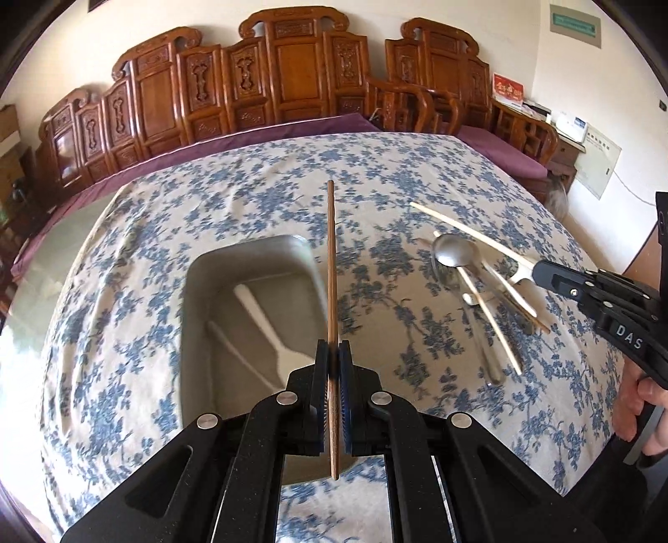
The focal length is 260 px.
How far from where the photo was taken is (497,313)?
24.6cm

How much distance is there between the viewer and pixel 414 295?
264mm

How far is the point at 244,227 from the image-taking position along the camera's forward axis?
335 mm

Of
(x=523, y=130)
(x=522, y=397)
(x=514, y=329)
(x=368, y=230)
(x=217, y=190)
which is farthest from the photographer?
(x=523, y=130)

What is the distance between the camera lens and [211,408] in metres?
0.182

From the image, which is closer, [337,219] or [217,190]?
[337,219]

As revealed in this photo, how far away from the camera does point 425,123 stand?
666 mm

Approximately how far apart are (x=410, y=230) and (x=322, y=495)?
1.043ft

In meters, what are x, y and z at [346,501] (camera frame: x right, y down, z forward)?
(0.010, 0.163, 0.142)

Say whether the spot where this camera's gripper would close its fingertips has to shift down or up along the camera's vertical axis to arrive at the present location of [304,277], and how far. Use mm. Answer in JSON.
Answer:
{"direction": "up", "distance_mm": 42}

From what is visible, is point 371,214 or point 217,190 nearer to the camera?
point 371,214

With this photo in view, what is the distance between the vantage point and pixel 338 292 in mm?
267

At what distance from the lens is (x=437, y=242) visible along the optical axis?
0.282 meters

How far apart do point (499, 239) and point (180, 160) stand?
1095mm

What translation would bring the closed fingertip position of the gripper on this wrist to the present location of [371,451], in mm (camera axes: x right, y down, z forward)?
(11, 13, -69)

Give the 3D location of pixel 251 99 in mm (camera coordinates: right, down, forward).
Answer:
(-381, -859, 921)

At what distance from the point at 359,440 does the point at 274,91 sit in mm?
1305

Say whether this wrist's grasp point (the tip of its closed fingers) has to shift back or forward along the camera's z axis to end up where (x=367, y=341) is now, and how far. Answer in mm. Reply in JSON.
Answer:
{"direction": "forward", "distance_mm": 101}

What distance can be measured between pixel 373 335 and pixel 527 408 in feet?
0.590

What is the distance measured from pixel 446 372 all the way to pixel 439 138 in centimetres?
67.4

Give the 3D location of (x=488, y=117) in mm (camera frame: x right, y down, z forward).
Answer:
(944, -1015, 1110)

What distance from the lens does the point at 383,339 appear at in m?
0.233

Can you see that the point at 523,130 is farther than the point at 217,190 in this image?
Yes

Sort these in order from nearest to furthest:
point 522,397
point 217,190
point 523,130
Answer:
point 522,397, point 217,190, point 523,130

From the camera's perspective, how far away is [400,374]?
0.689 feet

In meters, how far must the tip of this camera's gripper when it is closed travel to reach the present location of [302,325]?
0.113

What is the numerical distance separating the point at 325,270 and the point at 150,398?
0.234 meters
